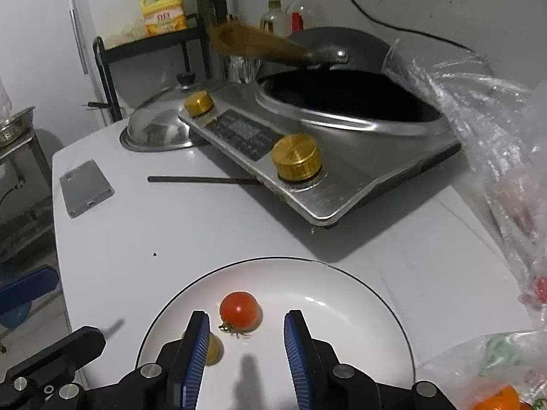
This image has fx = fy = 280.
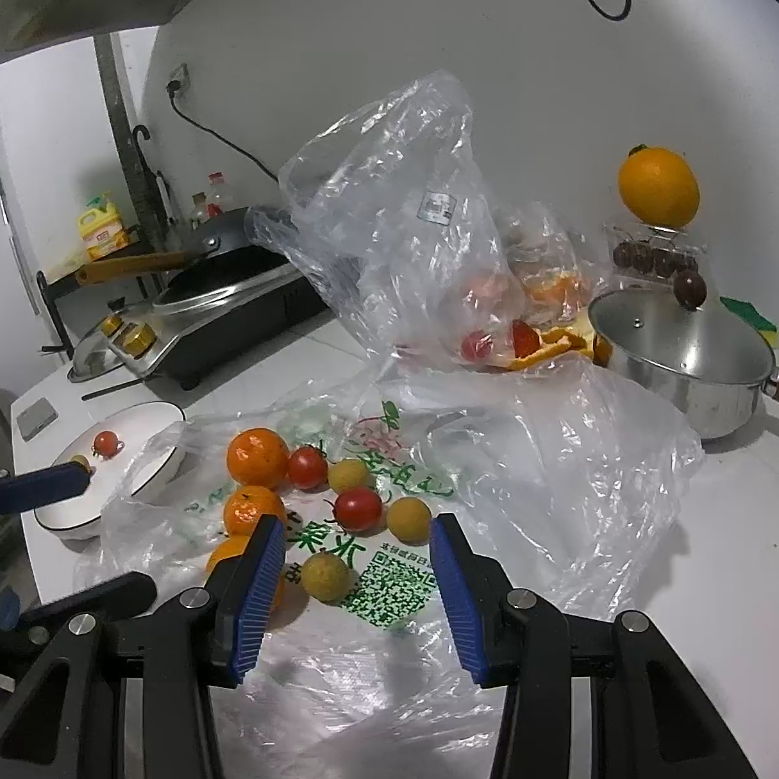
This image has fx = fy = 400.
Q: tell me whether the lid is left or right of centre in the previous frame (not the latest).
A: left
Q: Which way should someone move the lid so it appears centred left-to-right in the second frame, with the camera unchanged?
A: left
